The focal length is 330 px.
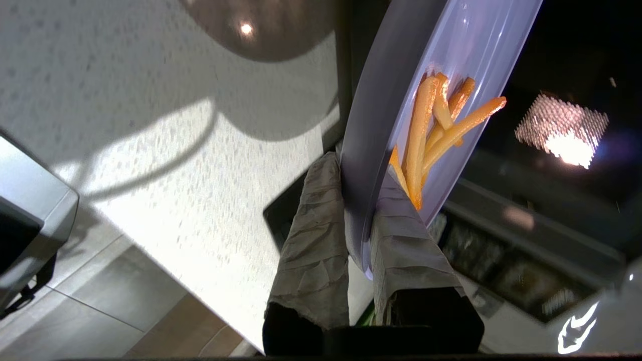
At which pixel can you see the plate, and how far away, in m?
(466, 45), 0.183 m

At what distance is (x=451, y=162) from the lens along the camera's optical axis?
0.790ft

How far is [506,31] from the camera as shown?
19.2cm

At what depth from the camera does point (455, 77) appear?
0.194 m

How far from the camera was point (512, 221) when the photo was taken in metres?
0.262

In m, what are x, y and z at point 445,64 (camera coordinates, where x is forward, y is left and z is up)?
(0.180, -0.067, 0.065)

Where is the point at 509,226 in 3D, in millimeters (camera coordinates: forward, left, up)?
(262, -149, -35)

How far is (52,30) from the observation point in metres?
0.148

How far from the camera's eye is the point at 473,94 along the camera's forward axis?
0.702 feet

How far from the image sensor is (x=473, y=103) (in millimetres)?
218

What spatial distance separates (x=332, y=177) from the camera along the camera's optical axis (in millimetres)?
115

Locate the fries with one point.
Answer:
(426, 135)

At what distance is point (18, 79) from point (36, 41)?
0.063ft
